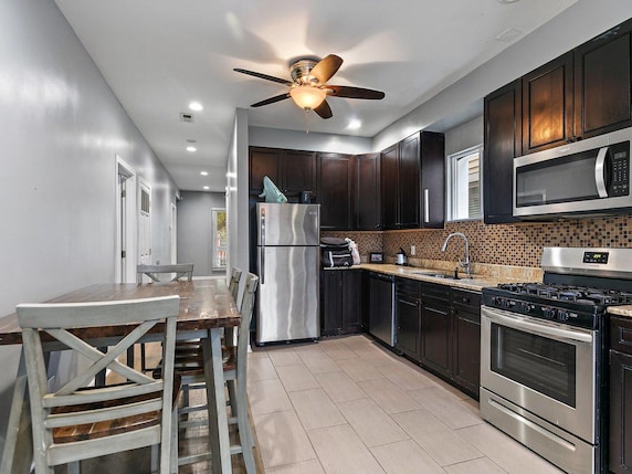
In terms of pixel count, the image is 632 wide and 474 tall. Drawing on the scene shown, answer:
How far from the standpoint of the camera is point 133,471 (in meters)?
1.95

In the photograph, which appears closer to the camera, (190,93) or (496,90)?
(496,90)

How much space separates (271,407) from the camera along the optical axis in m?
2.65

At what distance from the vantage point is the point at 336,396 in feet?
9.25

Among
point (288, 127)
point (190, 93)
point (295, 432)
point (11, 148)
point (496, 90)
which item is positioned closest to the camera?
point (11, 148)

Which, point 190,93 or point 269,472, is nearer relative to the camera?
point 269,472

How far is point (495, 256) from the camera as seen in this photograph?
3.27 meters

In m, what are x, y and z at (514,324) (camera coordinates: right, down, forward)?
(1.20, 0.53, 2.13)

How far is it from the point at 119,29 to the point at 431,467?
344 cm

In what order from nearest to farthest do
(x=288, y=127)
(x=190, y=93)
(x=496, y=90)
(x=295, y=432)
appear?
(x=295, y=432), (x=496, y=90), (x=190, y=93), (x=288, y=127)

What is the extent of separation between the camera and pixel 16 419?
1.35 m

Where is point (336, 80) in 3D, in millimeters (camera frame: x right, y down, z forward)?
(198, -1489, 3413)

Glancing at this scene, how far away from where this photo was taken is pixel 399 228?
4266mm

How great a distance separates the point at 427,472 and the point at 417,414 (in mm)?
633

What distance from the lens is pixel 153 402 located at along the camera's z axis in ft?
4.26

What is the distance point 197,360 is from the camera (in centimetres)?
200

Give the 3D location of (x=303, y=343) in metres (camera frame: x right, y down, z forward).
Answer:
(-0.15, 1.26, 4.30)

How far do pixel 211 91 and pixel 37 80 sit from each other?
1.77 metres

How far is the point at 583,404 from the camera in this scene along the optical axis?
5.71 ft

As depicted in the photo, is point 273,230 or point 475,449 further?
point 273,230

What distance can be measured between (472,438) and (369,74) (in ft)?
9.76

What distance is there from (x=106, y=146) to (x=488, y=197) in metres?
3.45

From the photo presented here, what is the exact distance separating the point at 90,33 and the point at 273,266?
8.52 ft
